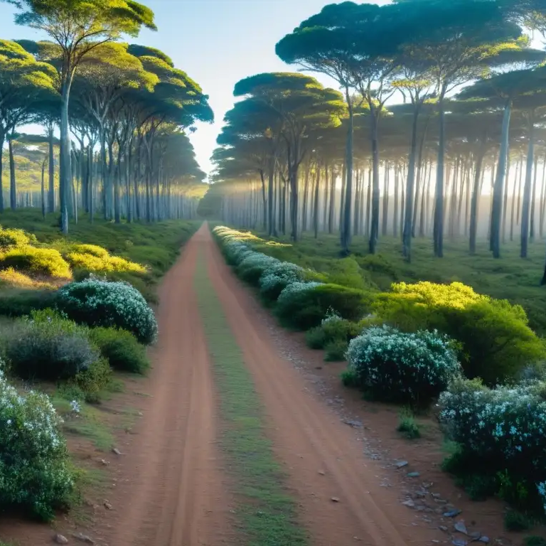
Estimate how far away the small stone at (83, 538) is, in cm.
444.5
